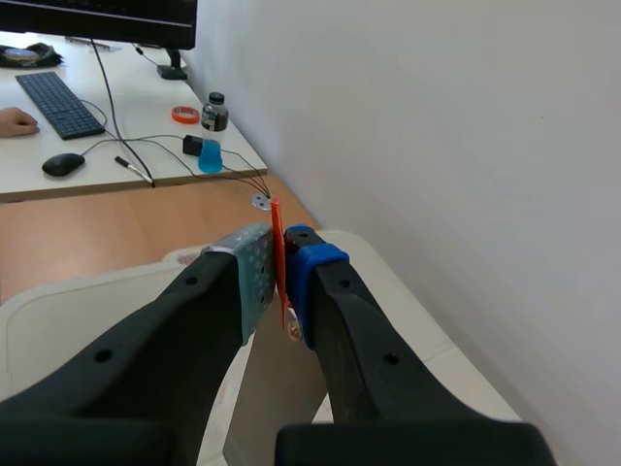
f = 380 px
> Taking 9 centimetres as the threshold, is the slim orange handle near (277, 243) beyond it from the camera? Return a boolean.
True
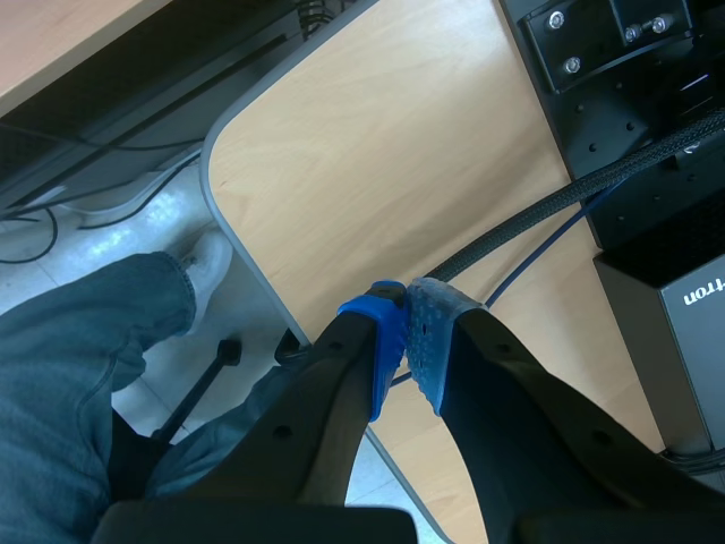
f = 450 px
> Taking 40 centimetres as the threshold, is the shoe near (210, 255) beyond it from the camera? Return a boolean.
True
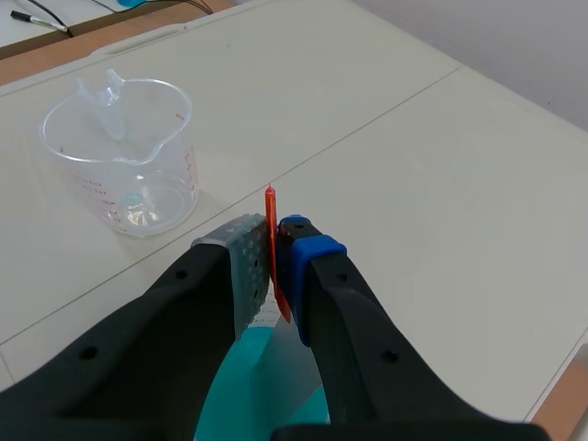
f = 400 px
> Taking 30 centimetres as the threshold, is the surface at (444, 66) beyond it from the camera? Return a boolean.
True
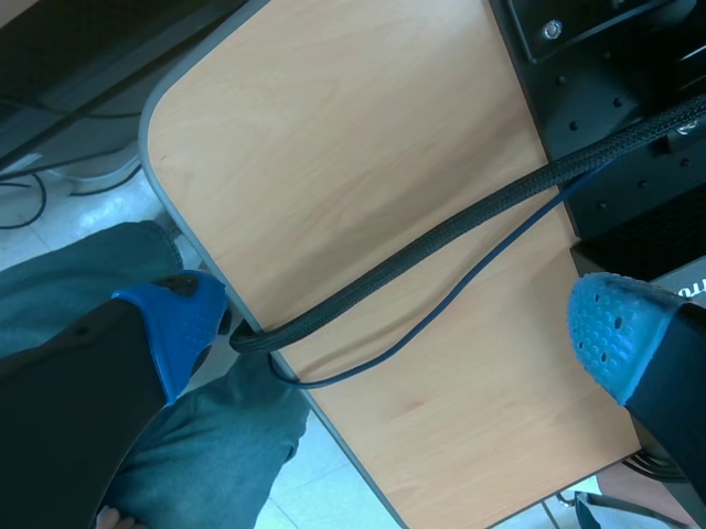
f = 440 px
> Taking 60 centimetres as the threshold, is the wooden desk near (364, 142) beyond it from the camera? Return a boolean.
False
